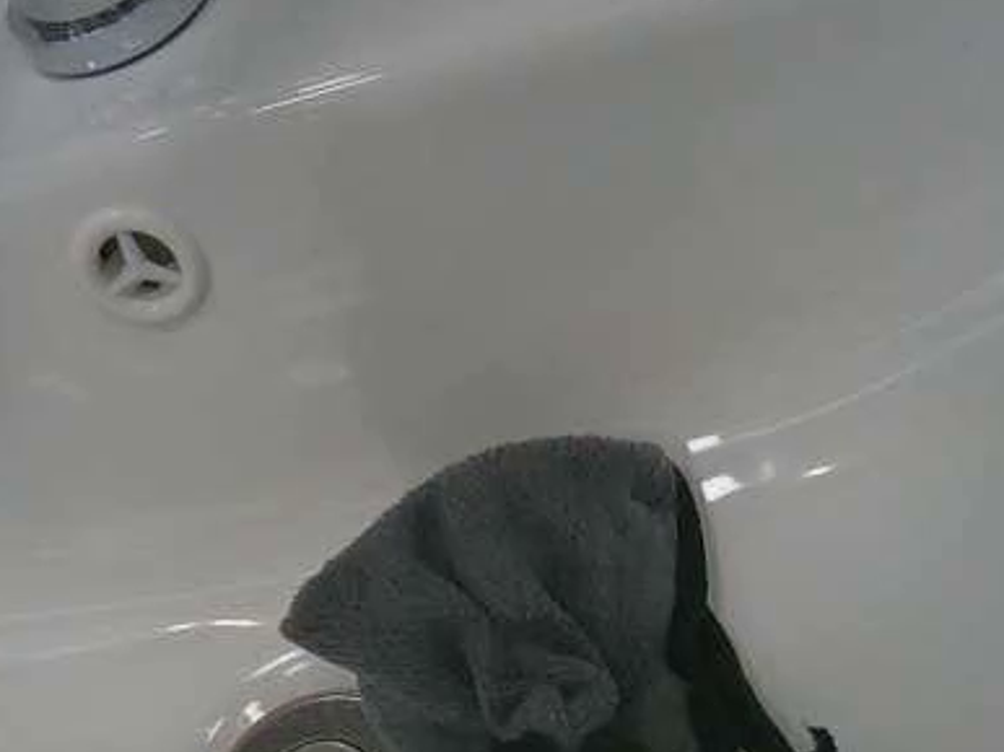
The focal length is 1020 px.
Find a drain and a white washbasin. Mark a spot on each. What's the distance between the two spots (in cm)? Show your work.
Drain: pixel (143, 270), depth ≈ 23.4 cm
White washbasin: pixel (932, 213), depth ≈ 22.7 cm
Gap in the image plane ≈ 18.1 cm
Depth gap = 23.4 − 22.7 = 0.7 cm
Distance = √(gap in the image plane² + depth gap²) = √(18.1² + 0.7²) = 18.1 cm
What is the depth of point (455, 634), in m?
0.21
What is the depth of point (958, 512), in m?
0.24
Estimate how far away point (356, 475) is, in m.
0.27
